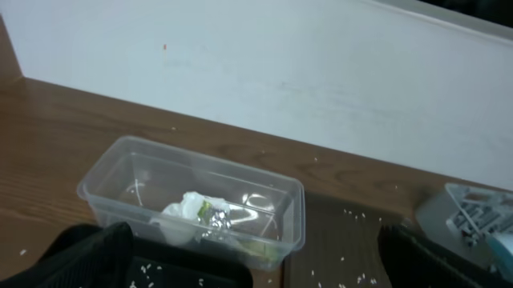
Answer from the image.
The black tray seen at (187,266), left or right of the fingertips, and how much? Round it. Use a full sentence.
Taken left-right from the claw, the black tray is located 10 cm to the left.
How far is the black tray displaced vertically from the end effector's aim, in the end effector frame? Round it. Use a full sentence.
Measured in the wrist cam image, the black tray's vertical distance from the end effector's aim line is 26 cm down.
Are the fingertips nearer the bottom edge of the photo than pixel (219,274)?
No.
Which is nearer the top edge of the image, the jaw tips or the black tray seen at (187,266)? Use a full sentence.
The jaw tips are closer to the top edge than the black tray seen at (187,266).
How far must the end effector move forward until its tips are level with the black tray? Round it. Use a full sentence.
Moving straight along its axis, the tool tip reaches the level of the black tray after 19 cm.
